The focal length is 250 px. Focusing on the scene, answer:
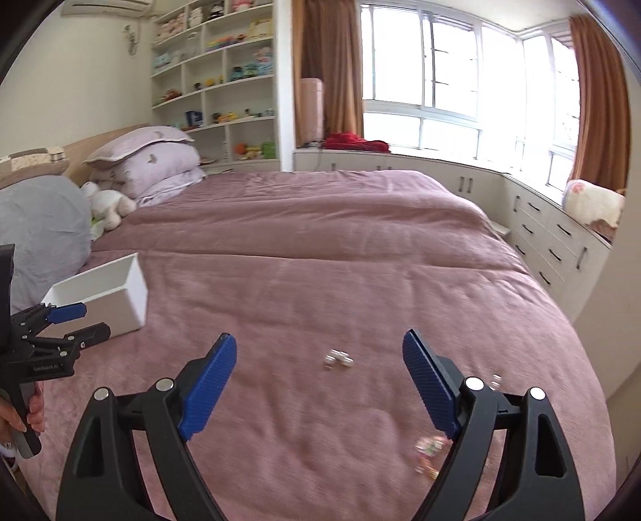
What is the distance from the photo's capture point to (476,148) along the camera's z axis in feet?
6.572

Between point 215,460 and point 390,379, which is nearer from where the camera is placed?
point 215,460

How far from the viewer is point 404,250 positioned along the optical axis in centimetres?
53.8

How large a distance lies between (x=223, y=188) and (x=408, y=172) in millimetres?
997

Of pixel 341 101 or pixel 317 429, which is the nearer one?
pixel 317 429

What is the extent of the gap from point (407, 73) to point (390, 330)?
251.2cm

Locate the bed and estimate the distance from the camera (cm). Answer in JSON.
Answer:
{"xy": [321, 249], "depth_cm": 56.0}

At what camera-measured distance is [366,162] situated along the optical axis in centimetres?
172.1

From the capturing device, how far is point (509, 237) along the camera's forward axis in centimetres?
148.5

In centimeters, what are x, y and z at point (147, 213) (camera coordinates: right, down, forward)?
(-70.7, -21.4, 80.3)

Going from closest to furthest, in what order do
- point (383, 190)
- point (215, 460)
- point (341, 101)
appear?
point (215, 460) → point (383, 190) → point (341, 101)

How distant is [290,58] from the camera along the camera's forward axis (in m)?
1.325

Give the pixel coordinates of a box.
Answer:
[100,299]

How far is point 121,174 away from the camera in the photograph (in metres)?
0.851

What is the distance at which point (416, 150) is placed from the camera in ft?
6.581

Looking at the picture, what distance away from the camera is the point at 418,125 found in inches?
79.29

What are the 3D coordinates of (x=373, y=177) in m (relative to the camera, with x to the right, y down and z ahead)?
(0.257, -0.433, 1.131)

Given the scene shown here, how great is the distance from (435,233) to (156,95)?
2.191m

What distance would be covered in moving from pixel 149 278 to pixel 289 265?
36.1 cm
